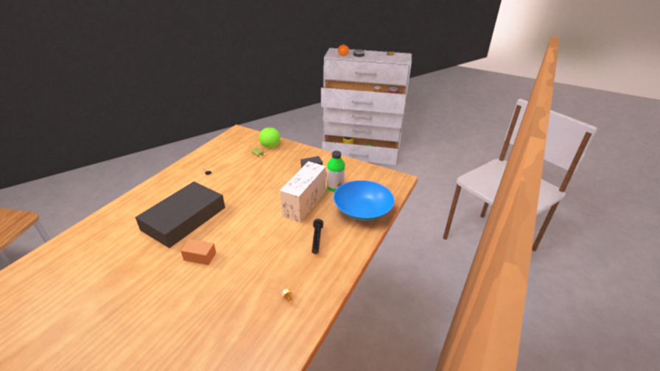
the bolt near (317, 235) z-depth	40.9 in.
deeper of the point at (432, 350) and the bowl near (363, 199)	The point at (432, 350).
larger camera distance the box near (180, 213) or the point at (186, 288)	The box near (180, 213).
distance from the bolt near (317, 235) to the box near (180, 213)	15.3 in.
